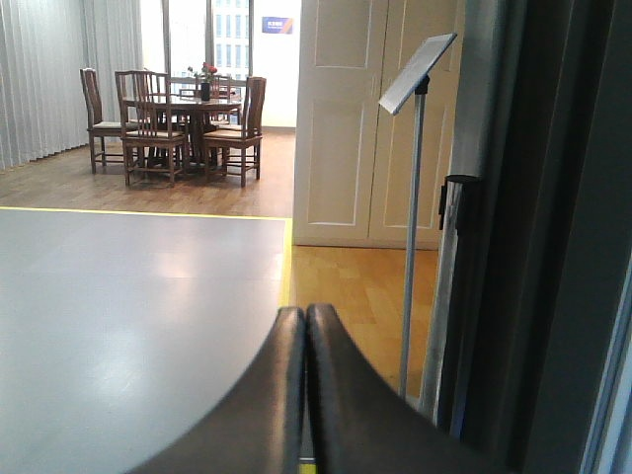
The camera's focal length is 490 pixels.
quick q: the dark grey panel at (573, 248) under 0.1 m from the cam?

no

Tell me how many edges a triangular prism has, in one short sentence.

A triangular prism has nine edges.

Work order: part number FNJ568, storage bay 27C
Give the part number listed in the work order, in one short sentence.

The part number is FNJ568.

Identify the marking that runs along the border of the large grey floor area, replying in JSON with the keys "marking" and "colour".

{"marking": "stripe", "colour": "yellow"}

Tell me the depth offset from the spot at pixel (198, 391) to the spot at pixel (362, 41). Give it in meters.

0.98 m

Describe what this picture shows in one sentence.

An indoor space with a grey floor area in front, a tilted panel on a thin stand at the right, pale panelled doors behind it, and a wooden table with chairs near the windows.

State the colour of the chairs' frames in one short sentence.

The chairs' frames are brown.

depth of the spot at pixel (121, 457)
Give it in meters.

1.37 m

